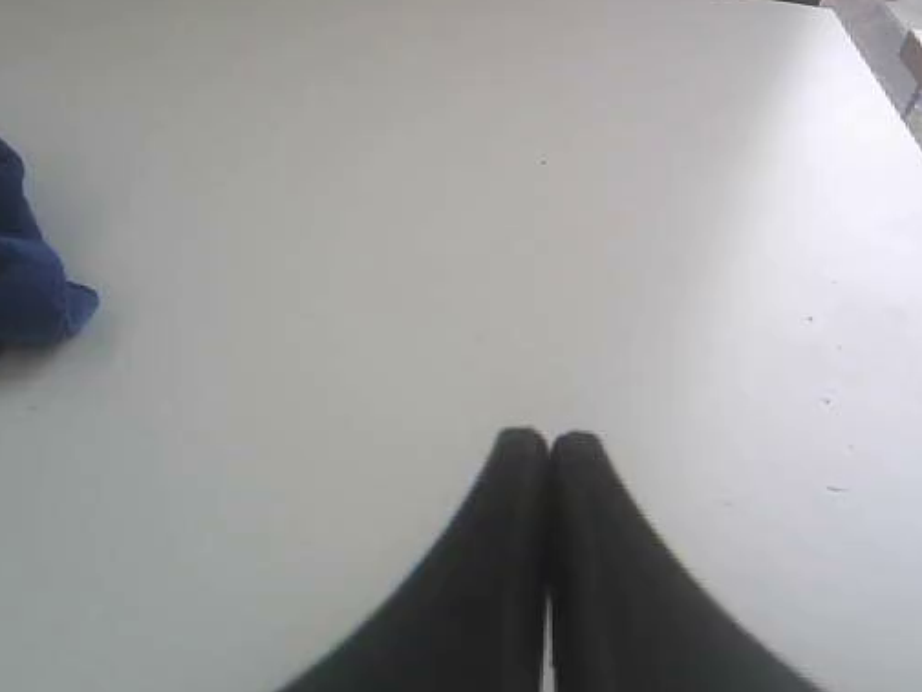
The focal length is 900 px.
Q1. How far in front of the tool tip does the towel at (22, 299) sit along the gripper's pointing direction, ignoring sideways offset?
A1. 17.9 centimeters

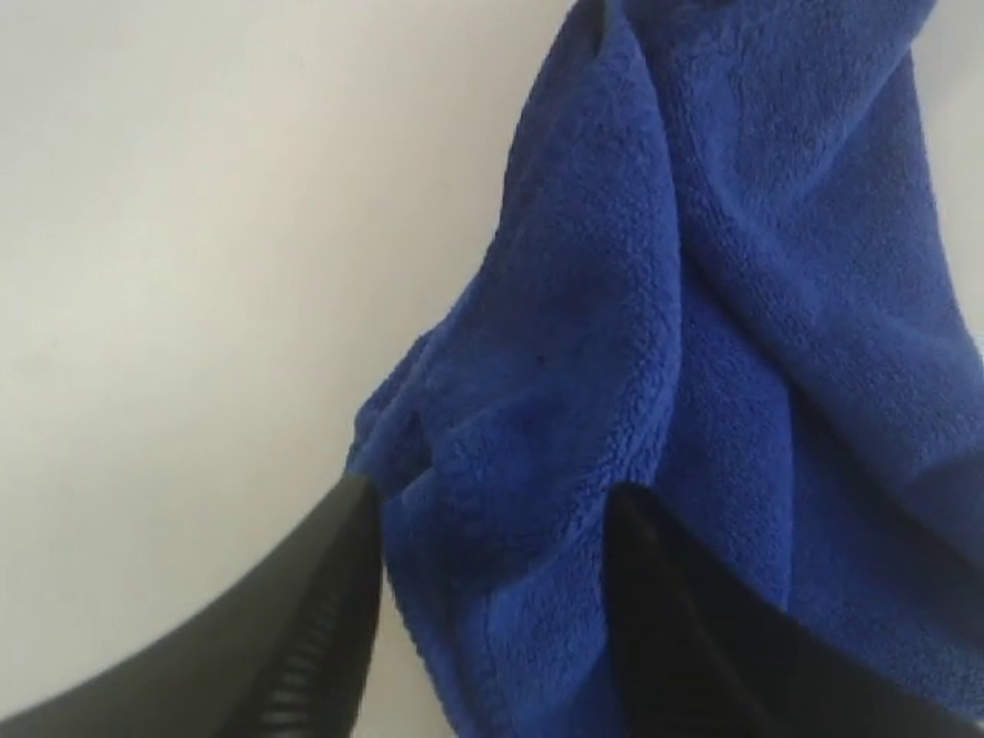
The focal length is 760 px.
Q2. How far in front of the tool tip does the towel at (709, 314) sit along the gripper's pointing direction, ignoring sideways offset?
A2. 5.3 centimeters

